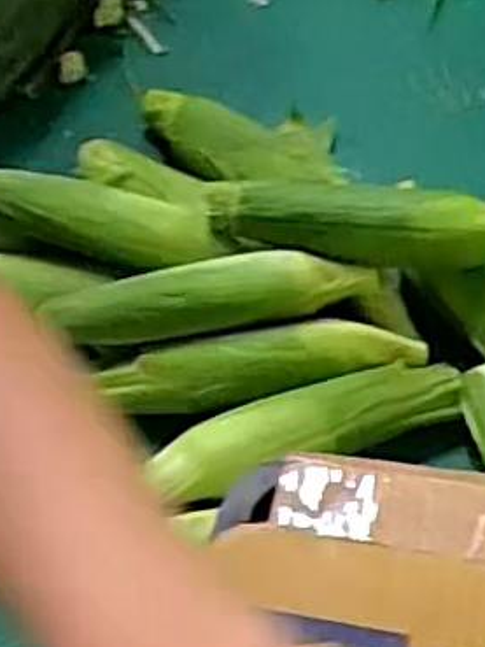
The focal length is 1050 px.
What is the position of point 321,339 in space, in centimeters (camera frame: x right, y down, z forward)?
(5.6, 1.2, 74.9)

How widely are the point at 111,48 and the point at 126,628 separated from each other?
2.816 feet

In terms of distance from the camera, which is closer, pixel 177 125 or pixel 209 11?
pixel 177 125

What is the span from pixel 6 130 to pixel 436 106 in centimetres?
39.8

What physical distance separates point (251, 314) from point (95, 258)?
0.458 ft

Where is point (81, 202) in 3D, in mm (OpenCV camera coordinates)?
(-119, -89, 790)

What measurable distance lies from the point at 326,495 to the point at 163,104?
58.1cm

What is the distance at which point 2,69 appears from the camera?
0.97 metres

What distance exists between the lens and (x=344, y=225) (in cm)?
73.6

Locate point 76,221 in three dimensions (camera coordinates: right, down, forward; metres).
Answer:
(-0.124, -0.075, 0.797)

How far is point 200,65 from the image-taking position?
99.2cm

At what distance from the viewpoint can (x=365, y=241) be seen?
2.429 feet

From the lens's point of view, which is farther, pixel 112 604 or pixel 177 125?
pixel 177 125

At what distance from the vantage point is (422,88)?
97.1 cm

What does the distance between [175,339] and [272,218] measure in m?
0.11

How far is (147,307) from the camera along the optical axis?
0.76 meters

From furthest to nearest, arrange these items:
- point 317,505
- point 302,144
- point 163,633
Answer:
1. point 302,144
2. point 317,505
3. point 163,633

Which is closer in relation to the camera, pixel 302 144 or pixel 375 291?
pixel 375 291

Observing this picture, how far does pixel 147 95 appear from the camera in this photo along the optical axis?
949mm

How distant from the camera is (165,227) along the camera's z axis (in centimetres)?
78.1

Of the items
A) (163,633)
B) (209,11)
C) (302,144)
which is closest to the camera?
(163,633)

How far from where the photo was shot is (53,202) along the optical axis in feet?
2.61
